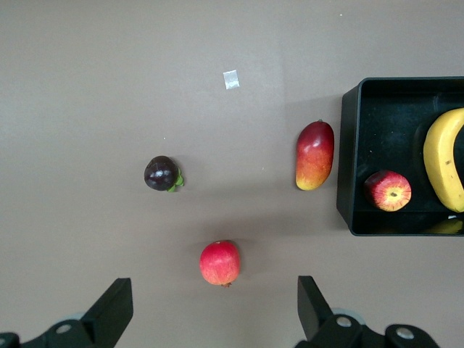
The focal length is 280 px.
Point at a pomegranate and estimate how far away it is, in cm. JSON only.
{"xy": [219, 263], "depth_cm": 49.5}
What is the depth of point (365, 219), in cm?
49.8
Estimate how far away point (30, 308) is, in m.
0.609
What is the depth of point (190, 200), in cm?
54.6
